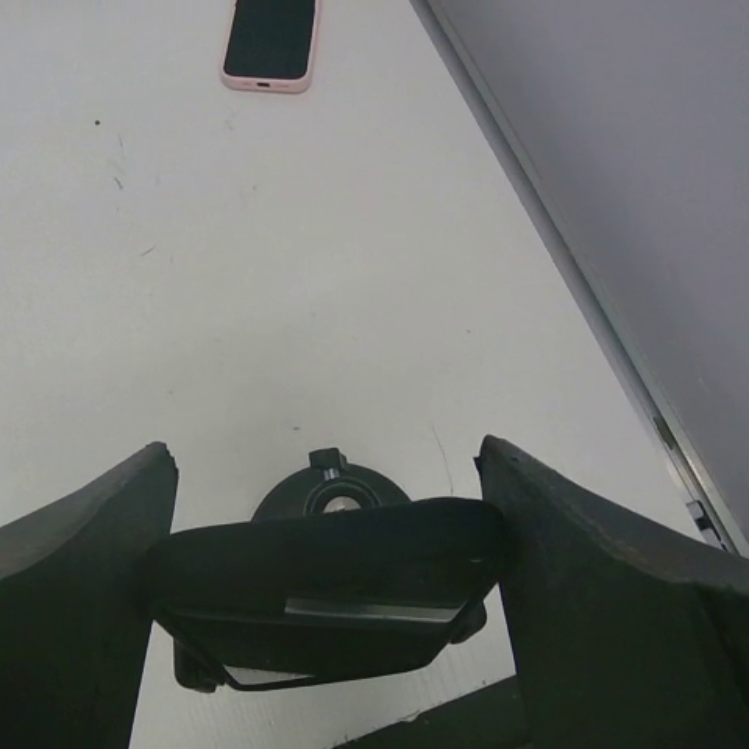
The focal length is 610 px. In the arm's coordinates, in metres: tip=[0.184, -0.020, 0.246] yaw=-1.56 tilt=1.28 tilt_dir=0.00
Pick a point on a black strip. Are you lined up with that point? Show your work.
Black strip: pixel (486, 718)
Spot straight below the gripper: (322, 561)
Gap right in the image ≈ 0.093 m
Gap up in the image ≈ -0.086 m
Image right, in the arm's axes = (cos(yaw), sin(yaw)) = (cos(-1.56), sin(-1.56)) = (0.011, -1.000)
Image up, in the arm's axes = (-sin(yaw), cos(yaw)) = (1.000, 0.011)
Move = gap right · image right + gap up · image up = 0.093 · (0.011, -1.000) + (-0.086) · (1.000, 0.011) = (-0.085, -0.094) m
Target = tip + move = (0.184, -0.020) + (-0.085, -0.094) = (0.099, -0.114) m
Distance to move = √((-0.085)² + (-0.094)²) = 0.127 m
Lined up (within 0.02 m)? 0.127 ≥ 0.02, so no
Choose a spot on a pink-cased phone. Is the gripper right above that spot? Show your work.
Pink-cased phone: pixel (244, 85)
Spot straight below the gripper: (322, 561)
Gap right in the image ≈ -0.068 m
Gap up in the image ≈ 0.377 m
Image right, in the arm's axes = (cos(yaw), sin(yaw)) = (cos(-1.56), sin(-1.56)) = (0.011, -1.000)
Image up, in the arm's axes = (-sin(yaw), cos(yaw)) = (1.000, 0.011)
Move = gap right · image right + gap up · image up = -0.068 · (0.011, -1.000) + 0.377 · (1.000, 0.011) = (0.376, 0.072) m
Target = tip + move = (0.184, -0.020) + (0.376, 0.072) = (0.560, 0.052) m
Distance to move = √(0.376² + 0.072²) = 0.383 m
Lined up (within 0.02 m)? 0.383 ≥ 0.02, so no
